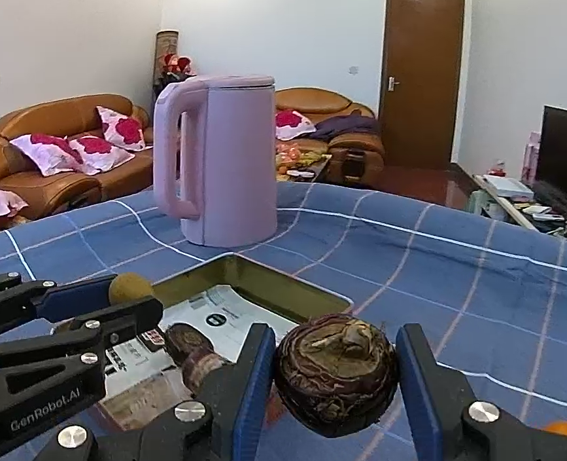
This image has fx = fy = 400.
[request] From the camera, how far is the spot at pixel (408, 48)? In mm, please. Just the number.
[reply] 3880
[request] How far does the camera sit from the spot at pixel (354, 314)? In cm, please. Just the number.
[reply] 37.5
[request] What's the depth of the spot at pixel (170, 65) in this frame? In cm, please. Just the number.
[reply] 394.4
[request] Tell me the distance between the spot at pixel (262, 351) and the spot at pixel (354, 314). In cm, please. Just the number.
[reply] 28.4
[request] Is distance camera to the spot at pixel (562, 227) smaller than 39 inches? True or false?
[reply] False.
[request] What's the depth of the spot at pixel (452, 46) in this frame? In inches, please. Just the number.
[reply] 149.2
